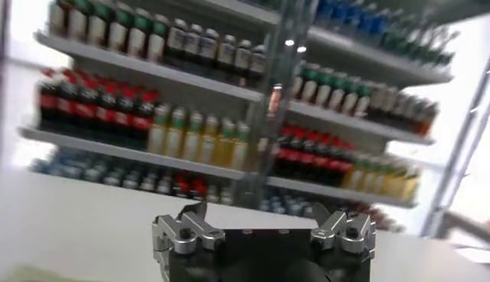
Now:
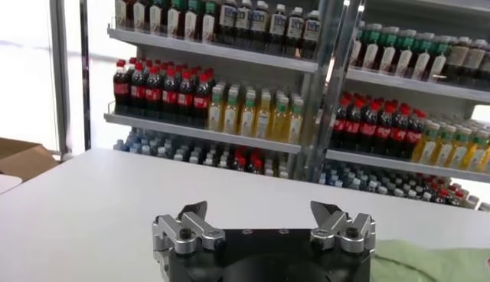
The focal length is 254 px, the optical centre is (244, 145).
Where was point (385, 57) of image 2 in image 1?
[321, 94]
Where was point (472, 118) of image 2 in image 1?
[387, 151]
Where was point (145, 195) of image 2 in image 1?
[68, 226]
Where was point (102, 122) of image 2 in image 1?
[19, 138]
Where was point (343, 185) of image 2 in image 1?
[283, 211]
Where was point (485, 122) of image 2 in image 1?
[397, 155]
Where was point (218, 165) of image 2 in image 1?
[156, 190]
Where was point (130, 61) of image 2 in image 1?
[62, 72]
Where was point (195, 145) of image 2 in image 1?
[132, 169]
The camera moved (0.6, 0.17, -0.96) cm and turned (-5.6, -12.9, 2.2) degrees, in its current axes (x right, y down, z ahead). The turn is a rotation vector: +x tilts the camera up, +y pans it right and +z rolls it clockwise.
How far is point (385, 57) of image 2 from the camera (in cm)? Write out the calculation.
In image 1: (321, 94)
Lens distortion: small
Without the rotation = (321, 94) rotated by (5.6, 12.9, -2.2) degrees = (390, 56)
Shift in x = 390 - 385 = 5 px, too small to triangulate
Estimated depth ≈ 106.3 cm
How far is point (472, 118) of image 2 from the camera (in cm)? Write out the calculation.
In image 1: (387, 151)
Lens distortion: small
Without the rotation = (387, 151) rotated by (5.6, 12.9, -2.2) degrees = (475, 117)
Shift in x = 475 - 472 = 3 px, too small to triangulate
Estimated depth ≈ 142.5 cm
